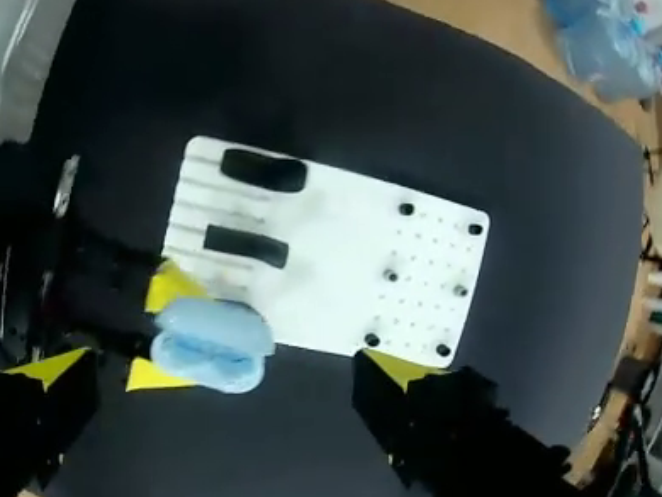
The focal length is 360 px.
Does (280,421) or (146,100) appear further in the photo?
(280,421)

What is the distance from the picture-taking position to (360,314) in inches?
12.58

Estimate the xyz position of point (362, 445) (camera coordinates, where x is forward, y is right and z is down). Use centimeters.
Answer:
(34.1, 4.4, 20.7)

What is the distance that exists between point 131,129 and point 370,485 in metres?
0.453

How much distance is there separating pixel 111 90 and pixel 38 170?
0.107m

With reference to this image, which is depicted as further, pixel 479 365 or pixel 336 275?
pixel 479 365

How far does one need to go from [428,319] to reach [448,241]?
7.5cm

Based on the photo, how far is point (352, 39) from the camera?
0.999 ft

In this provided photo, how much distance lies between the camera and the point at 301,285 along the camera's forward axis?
30.6 centimetres

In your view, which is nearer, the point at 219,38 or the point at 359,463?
the point at 219,38

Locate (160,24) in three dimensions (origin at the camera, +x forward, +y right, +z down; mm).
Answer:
(264, -150, -216)

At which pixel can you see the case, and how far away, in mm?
(211, 338), 128 mm

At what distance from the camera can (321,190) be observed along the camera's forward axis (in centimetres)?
30.3

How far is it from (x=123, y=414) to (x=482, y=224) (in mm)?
404

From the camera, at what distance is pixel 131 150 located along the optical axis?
270 millimetres

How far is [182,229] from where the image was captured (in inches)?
11.04

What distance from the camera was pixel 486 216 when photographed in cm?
33.9

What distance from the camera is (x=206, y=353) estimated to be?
14.0 centimetres
